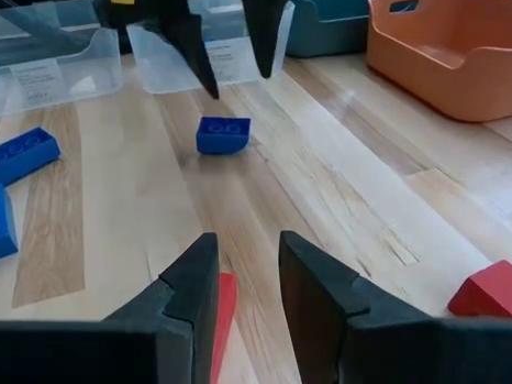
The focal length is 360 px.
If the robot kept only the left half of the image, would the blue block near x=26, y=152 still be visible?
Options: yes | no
yes
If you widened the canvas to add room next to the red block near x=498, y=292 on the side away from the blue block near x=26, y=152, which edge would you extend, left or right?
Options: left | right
right
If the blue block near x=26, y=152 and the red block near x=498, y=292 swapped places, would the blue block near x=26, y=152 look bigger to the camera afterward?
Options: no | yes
yes
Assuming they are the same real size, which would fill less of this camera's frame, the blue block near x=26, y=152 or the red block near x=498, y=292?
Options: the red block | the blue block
the blue block
